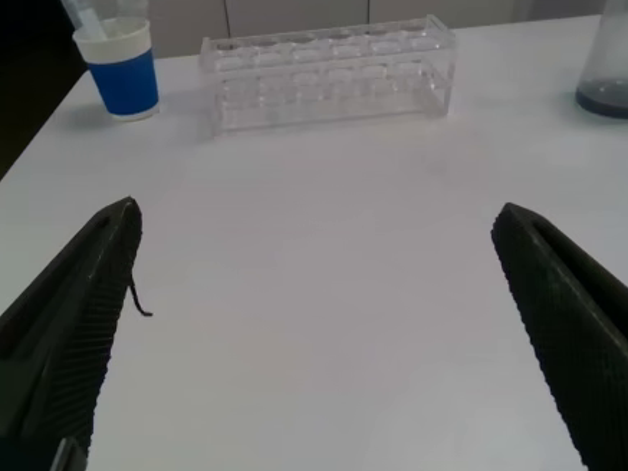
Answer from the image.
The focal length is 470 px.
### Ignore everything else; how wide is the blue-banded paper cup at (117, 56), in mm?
That'd be about 62 millimeters.

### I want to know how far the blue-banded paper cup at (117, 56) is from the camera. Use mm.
About 459 millimeters.

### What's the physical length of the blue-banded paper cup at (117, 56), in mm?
Best guess, 101 millimeters.

